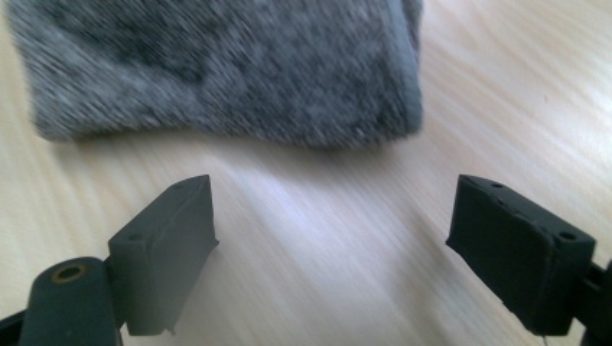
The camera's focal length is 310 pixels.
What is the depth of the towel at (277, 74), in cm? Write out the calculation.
Real span: about 16.5 cm
Edges: (28, 74), (416, 74)
Apparent span = 416 - 28 = 388 px
Distance from the camera = focal length * real span / apparent span = 310 * 16.5 / 388 = 13.2 cm
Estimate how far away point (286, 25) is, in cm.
12.4
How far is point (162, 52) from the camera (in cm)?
14.0
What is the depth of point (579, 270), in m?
0.062
